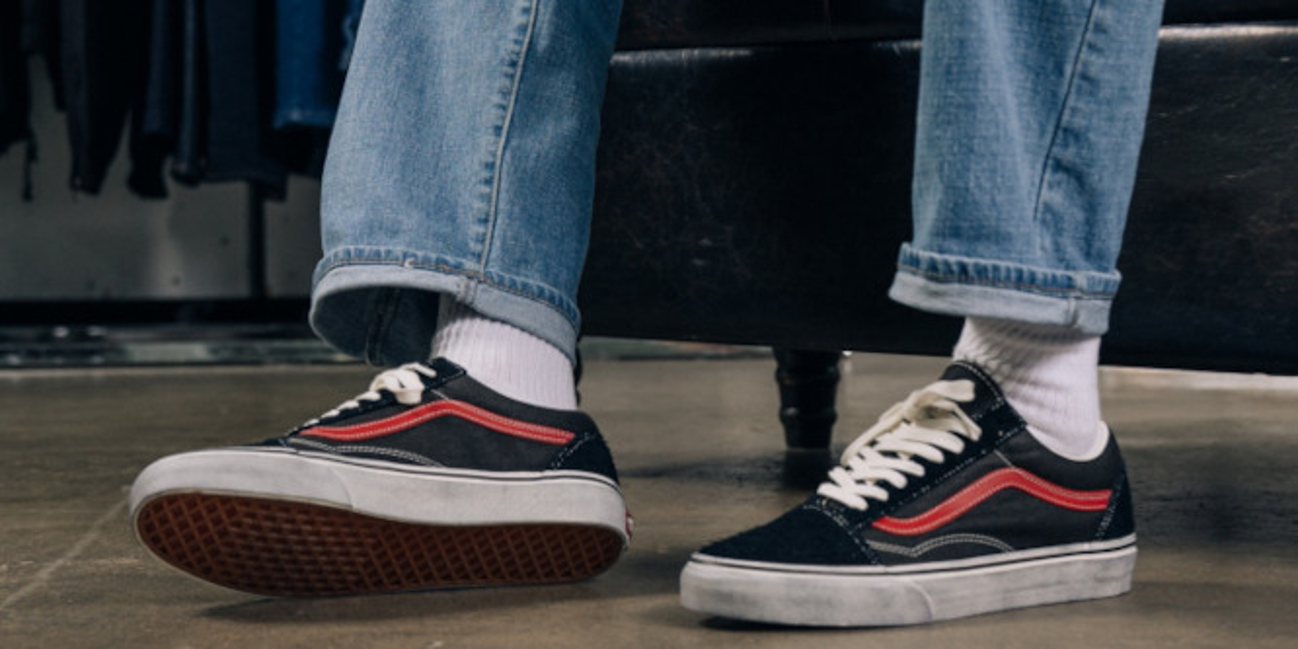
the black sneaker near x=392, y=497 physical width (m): 0.12
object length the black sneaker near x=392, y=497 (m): 0.28
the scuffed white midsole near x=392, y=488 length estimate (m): 0.27
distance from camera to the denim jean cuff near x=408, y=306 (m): 1.37
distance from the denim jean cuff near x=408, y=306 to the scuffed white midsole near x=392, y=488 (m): 0.17
